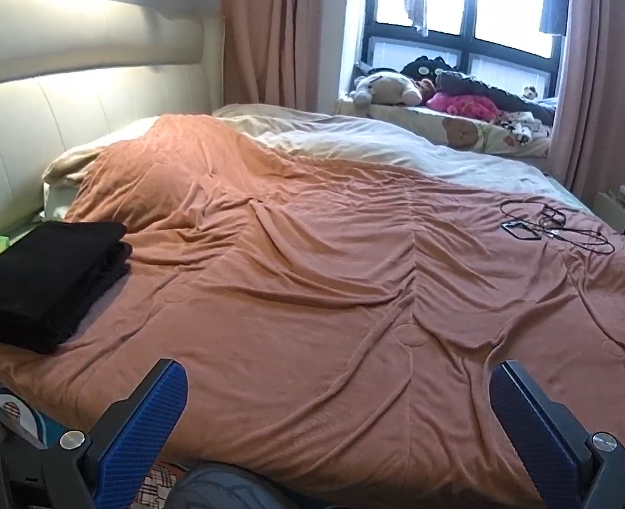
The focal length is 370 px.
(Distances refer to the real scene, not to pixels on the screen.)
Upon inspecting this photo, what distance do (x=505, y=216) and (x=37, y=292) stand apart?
105.6 cm

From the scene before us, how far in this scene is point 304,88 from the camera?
5.667 feet

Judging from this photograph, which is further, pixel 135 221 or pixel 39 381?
pixel 135 221

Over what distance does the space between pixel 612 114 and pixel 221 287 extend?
1976mm

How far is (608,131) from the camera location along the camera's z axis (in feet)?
4.462

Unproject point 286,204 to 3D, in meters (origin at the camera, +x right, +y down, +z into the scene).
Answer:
(-0.062, -0.121, 0.885)

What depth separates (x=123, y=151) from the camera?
0.771 m

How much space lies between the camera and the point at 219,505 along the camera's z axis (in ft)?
0.803

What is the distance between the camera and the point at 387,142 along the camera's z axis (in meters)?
1.285

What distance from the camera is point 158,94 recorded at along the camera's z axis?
50.21 inches

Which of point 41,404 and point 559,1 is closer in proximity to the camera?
point 41,404

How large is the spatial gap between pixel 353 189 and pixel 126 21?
1.024 meters

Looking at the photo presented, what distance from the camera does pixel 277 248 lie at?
2.258ft

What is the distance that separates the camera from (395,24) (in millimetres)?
2220

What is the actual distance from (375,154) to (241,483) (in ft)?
3.663

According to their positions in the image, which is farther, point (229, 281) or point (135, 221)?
point (135, 221)

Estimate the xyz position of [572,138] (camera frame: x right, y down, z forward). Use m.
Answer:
(1.284, -0.583, 1.433)

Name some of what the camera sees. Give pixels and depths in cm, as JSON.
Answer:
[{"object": "headboard", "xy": [52, 103], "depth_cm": 77.4}, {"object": "orange bedspread", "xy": [332, 270], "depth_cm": 63.6}]
